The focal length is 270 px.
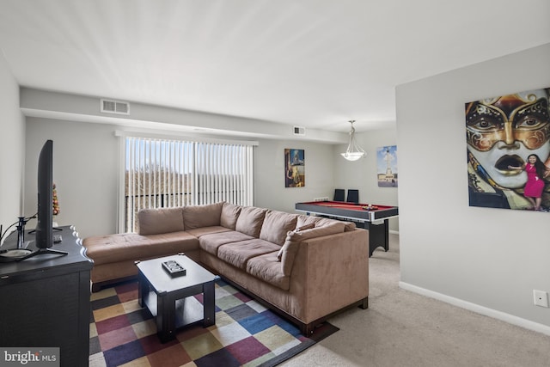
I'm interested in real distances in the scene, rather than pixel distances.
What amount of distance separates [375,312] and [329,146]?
5451 millimetres

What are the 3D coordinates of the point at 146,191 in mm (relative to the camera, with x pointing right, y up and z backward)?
(-2204, -133, -4711)

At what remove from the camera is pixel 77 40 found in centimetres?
222

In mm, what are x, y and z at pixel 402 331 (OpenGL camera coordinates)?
(1089, -1262, -2344)

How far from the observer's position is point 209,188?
5.41 meters

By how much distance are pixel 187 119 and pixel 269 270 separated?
9.91 ft

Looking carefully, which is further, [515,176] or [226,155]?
[226,155]

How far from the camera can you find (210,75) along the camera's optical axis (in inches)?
118

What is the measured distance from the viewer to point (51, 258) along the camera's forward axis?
145 cm

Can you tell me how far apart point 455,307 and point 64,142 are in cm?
544

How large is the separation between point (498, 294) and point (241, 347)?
94.8 inches

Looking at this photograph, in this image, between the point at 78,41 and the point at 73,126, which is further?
the point at 73,126

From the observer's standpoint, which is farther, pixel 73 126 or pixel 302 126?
pixel 302 126

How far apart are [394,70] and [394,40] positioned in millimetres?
677

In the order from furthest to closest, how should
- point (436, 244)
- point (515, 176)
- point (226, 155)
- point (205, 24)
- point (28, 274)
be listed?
point (226, 155) → point (436, 244) → point (515, 176) → point (205, 24) → point (28, 274)

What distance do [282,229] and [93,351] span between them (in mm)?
2170

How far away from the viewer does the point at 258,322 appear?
249 cm

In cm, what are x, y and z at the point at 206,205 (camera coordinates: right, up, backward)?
(-121, -40, -488)

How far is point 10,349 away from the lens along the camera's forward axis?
1235 mm

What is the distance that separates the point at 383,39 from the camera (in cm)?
226

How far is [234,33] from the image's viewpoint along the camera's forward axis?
2123mm

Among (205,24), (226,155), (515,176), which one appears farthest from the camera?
(226,155)

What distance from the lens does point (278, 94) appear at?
376 cm
